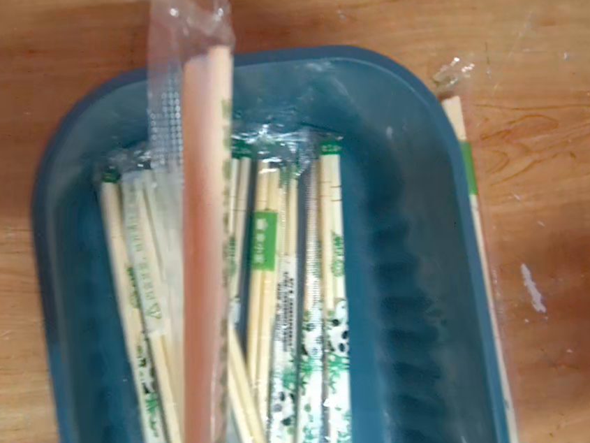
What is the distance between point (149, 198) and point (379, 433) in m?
0.162

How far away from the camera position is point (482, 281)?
20.5 cm

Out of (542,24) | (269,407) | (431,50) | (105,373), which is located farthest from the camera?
(542,24)

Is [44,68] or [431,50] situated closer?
[44,68]

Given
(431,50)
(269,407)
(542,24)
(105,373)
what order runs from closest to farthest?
(105,373) < (269,407) < (431,50) < (542,24)

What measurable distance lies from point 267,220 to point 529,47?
0.178m

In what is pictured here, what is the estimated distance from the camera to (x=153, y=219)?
8.05 inches

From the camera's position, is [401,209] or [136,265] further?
[401,209]

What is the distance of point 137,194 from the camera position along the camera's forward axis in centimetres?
20.4

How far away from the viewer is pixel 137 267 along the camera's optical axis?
7.88 inches

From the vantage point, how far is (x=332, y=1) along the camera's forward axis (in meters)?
0.263

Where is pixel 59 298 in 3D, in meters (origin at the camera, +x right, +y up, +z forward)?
(-0.082, -0.025, 0.150)

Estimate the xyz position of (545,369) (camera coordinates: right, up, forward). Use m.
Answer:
(0.132, -0.077, 0.286)

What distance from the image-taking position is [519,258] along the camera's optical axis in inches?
11.29

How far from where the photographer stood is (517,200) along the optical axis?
0.289 metres

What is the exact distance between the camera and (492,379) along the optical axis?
202mm

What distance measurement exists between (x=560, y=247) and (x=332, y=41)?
0.165m

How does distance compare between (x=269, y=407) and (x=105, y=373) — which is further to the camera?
(x=269, y=407)

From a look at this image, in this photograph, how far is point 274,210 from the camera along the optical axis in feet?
0.764

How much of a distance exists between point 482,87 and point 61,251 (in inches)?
9.33

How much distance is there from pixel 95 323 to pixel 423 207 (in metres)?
0.151

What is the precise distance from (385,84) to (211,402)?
15.0cm

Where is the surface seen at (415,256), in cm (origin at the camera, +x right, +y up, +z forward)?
(5.1, -1.6, 23.0)
